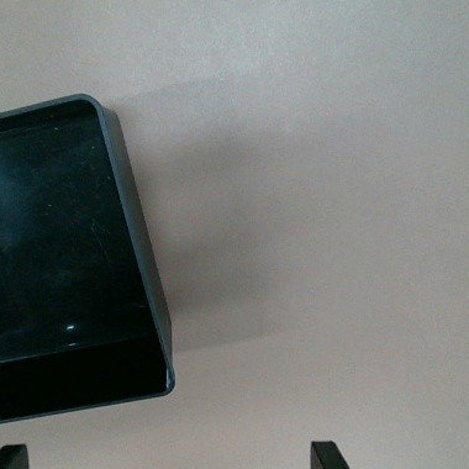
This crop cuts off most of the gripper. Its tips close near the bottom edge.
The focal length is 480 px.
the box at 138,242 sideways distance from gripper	4 centimeters left
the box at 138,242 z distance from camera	36 centimeters
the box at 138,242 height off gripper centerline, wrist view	6 centimeters up
